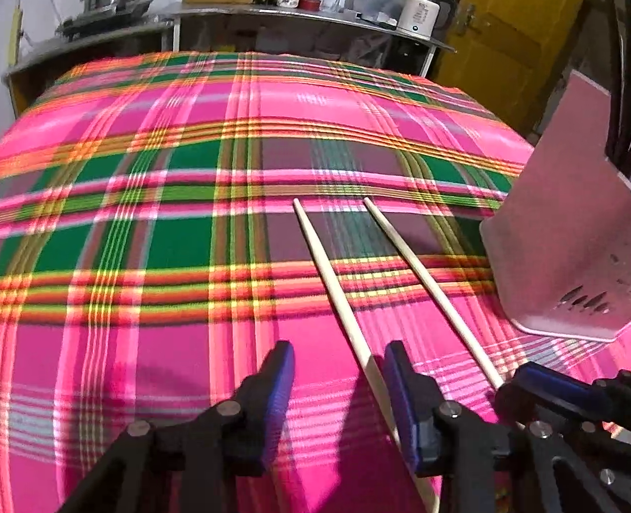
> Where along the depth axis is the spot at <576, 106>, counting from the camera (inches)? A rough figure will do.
Roughly 4 in.
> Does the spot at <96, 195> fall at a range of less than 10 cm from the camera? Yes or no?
No
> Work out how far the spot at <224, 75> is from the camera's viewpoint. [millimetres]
Somewhere near 322 mm.
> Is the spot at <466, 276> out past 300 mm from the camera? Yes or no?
No
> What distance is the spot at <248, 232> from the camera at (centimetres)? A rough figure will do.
It's about 16 cm away.
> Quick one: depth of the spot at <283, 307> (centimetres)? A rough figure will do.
Depth: 14 cm.
